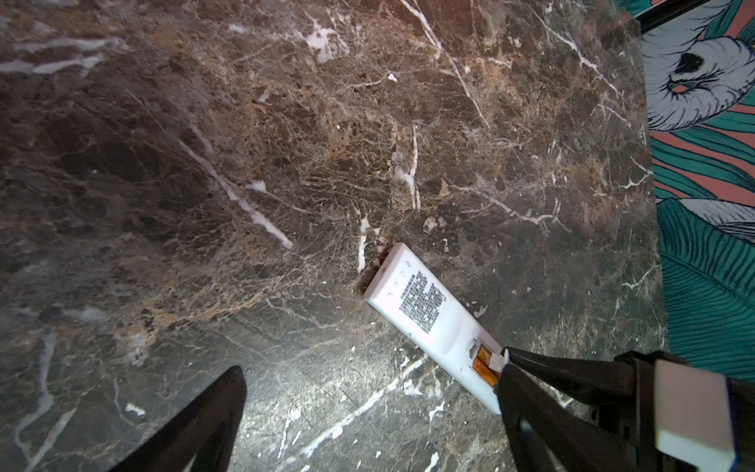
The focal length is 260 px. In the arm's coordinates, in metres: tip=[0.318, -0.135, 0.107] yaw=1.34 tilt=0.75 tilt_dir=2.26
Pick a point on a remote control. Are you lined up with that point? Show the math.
Remote control: at (424, 309)
Where the gripper would land, going straight down: (296, 324)
Error right in the picture ≈ 0.094 m
Error up in the picture ≈ 0.003 m
Picture right, in the arm's axes = (cos(yaw), sin(yaw)) = (cos(1.34), sin(1.34)) = (0.229, 0.973)
Picture up, in the arm's axes = (-sin(yaw), cos(yaw)) = (-0.973, 0.229)
Move = error right × picture right + error up × picture up = 0.094 × (0.229, 0.973) + 0.003 × (-0.973, 0.229) = (0.019, 0.092) m
Target = tip + move = (0.318, -0.135) + (0.019, 0.092) = (0.337, -0.043) m
Distance to move = √(0.019² + 0.092²) = 0.094 m
Lined up (within 0.02 m)? 0.094 ≥ 0.02, so no
